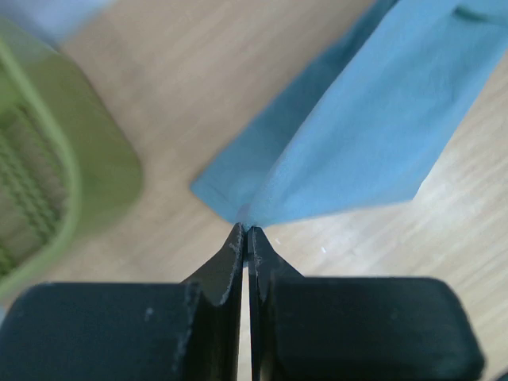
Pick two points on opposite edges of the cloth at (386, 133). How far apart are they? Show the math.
Real size: about 20.4 cm
Opposite edges: (315, 60), (427, 175)
Size in pixels = sqrt((427 - 315)^2 + (175 - 60)^2) = 161 px
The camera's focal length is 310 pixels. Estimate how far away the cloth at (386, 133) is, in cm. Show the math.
Distance from the camera = focal length * real size / size in pixels = 310 * 20.4 / 161 = 39.3 cm
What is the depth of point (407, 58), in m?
0.370
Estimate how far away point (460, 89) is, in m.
0.375
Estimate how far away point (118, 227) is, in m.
0.420
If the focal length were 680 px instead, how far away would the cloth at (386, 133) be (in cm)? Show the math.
Distance from the camera = focal length * real size / size in pixels = 680 * 20.4 / 161 = 86.2 cm
